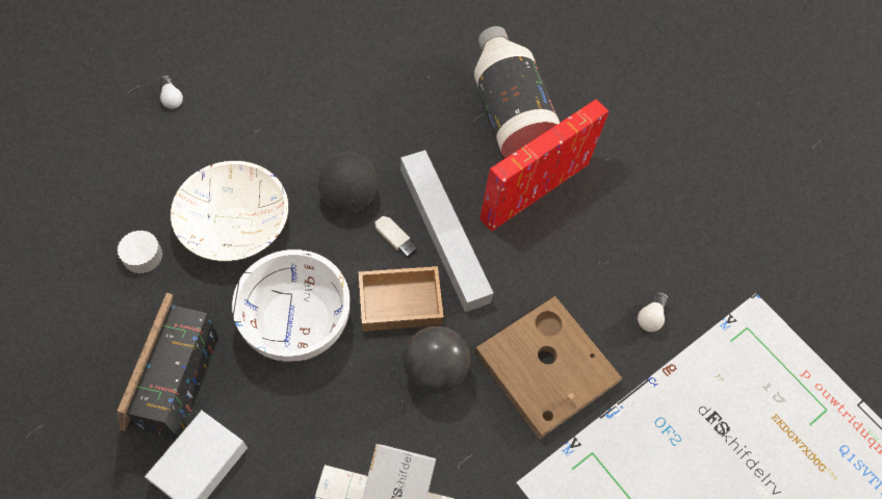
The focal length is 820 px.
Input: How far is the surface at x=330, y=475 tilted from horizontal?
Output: 0 degrees
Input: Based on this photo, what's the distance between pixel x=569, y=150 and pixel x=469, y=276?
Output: 15 centimeters
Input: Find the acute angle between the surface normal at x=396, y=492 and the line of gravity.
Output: 15 degrees
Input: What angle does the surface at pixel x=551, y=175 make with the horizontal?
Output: 90 degrees
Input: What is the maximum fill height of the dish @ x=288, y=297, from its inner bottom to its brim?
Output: 4 centimeters
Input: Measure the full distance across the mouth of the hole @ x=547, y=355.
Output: 2 centimeters
